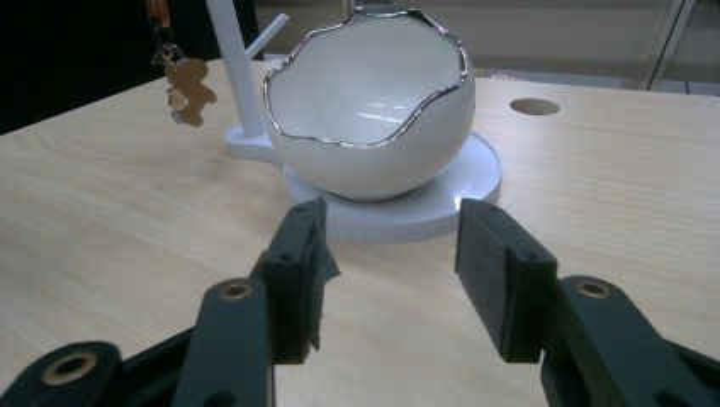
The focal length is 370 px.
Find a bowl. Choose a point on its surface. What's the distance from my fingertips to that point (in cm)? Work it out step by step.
Where the fingertips would meet: pixel (388, 224), depth ≈ 11.2 cm
Bowl: pixel (369, 94), depth ≈ 28.1 cm
Ahead = object depth - fingertip depth = 28.1 - 11.2 = 16.9 cm
Right of the fingertips ≈ -0.1 cm
Down from the fingertips ≈ -9.0 cm
Straight-line distance = √(ahead² + right² + down²) = √(16.9² + (-0.1)² + (-9.0)²) = 19.1 cm
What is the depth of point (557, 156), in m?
0.308
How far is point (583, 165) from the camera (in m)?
0.295
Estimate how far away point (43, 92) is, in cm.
68.5
